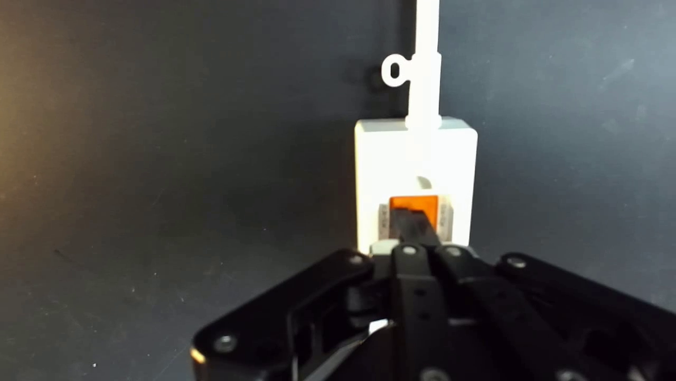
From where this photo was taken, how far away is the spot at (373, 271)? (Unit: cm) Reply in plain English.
I'd estimate 12.3 cm.
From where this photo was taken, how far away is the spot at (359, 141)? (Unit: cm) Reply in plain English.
I'd estimate 17.0 cm.
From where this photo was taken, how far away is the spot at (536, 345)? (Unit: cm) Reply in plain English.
I'd estimate 7.8 cm.
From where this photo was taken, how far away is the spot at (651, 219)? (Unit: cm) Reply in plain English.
I'd estimate 21.6 cm.
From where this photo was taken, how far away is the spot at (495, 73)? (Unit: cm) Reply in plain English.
I'd estimate 19.0 cm.
